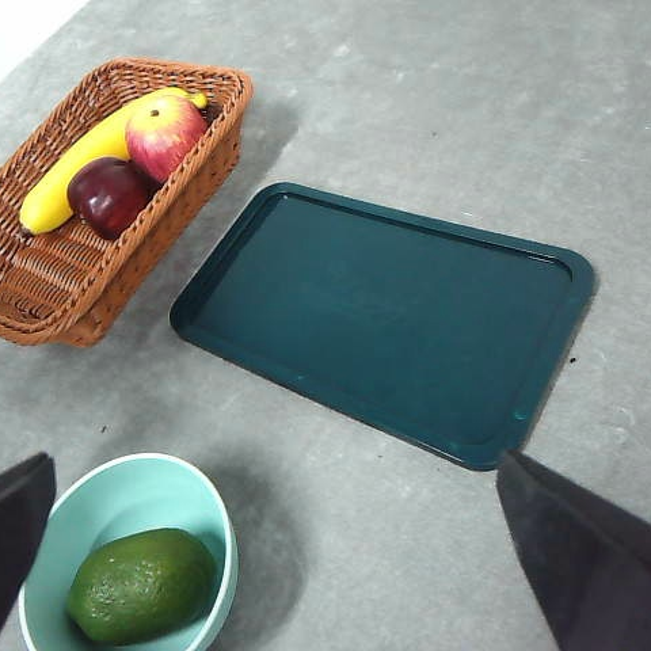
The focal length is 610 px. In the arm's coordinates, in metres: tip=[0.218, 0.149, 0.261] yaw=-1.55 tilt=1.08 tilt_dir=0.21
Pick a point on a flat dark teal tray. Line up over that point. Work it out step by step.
Flat dark teal tray: at (387, 312)
Going straight down, the gripper lands: below the picture
Gap right in the picture: about 0.005 m
Gap up in the picture: about 0.217 m
Picture right, in the arm's axes = (cos(yaw), sin(yaw)) = (cos(-1.55), sin(-1.55)) = (0.021, -1.000)
Picture up, in the arm's axes = (-sin(yaw), cos(yaw)) = (1.000, 0.021)
Move = gap right * picture right + gap up * picture up = 0.005 * (0.021, -1.000) + 0.217 * (1.000, 0.021) = (0.217, 0.000) m
Target = tip + move = (0.218, 0.149) + (0.217, 0.000) = (0.435, 0.149) m
Length of the move = sqrt(0.217^2 + 0.000^2) = 0.217 m
Already lined up (within 0.02 m)? 0.217 >= 0.02, so no
